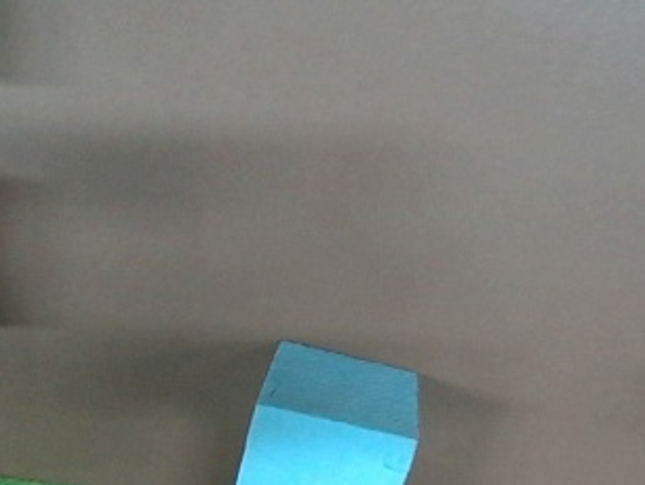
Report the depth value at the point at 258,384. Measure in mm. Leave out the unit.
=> 356
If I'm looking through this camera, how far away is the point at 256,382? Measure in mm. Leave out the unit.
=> 356
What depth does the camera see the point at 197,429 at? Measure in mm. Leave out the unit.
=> 364
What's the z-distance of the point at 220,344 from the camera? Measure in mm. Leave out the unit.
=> 353
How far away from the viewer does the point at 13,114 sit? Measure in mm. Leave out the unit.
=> 336
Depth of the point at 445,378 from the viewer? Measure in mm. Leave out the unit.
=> 345
